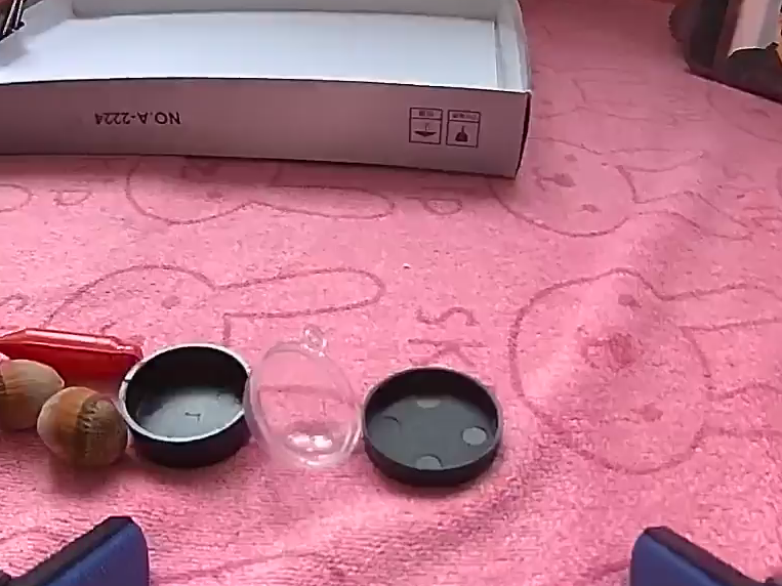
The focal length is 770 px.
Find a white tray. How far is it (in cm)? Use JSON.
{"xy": [191, 92], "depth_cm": 27.4}
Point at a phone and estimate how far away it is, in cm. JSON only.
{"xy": [766, 33], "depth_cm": 38.2}
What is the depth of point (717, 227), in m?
0.27
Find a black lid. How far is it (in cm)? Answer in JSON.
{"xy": [430, 421], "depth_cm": 18.7}
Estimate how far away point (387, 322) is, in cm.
22.1
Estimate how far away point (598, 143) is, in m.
0.32
